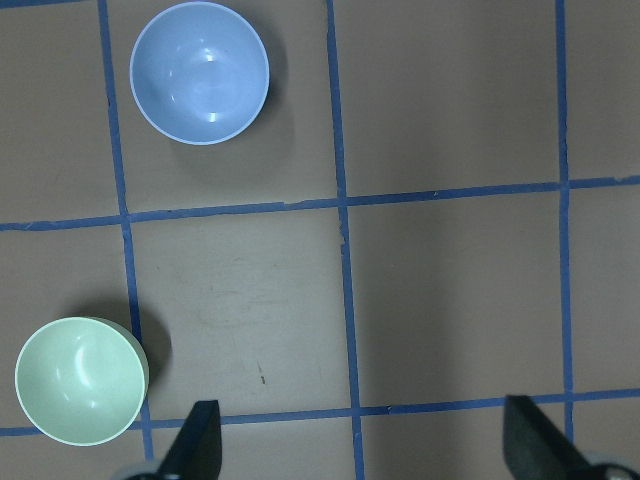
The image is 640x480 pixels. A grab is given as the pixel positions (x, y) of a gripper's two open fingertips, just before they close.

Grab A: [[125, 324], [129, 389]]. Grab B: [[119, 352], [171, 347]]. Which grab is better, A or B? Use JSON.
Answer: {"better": "B", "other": "too_narrow"}

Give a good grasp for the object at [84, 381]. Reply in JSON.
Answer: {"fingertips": [[82, 302], [94, 366]]}

